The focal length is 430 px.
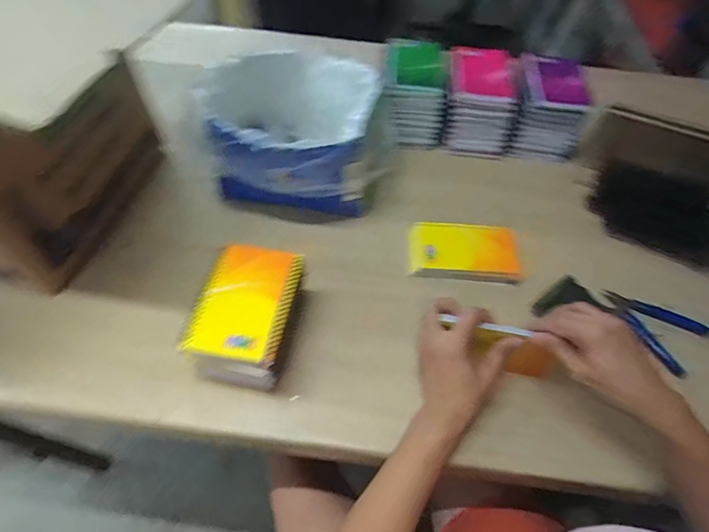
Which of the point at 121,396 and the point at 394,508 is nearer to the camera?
the point at 394,508

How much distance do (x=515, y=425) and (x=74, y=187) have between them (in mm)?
574

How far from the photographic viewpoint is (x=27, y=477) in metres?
1.254

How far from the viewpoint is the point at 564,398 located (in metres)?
0.488

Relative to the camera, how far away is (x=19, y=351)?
486 mm

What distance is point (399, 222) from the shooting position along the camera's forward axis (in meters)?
0.651

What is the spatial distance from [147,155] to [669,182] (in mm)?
855

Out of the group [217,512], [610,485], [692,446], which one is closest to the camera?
[692,446]

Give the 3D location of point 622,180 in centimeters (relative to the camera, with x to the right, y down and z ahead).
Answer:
(43.9, -14.0, 70.7)

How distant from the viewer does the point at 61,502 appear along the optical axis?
126.3cm

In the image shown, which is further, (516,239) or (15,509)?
(15,509)

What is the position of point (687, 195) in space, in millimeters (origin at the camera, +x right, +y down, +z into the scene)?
(527, -112, 681)

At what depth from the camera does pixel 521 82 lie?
28.35 inches

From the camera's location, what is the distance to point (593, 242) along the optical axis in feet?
2.197

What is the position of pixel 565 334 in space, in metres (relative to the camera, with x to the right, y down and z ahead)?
(0.202, 0.066, 0.412)

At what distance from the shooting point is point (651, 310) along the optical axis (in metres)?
0.572

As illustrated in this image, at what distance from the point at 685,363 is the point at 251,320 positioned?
1.778ft

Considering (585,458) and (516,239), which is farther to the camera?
(516,239)

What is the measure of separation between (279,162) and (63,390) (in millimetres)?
349

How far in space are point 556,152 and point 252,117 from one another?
0.529m

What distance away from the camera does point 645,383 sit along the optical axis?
384 mm

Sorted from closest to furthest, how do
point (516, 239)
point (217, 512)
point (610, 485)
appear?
point (610, 485)
point (516, 239)
point (217, 512)

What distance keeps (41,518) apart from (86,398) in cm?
114.0
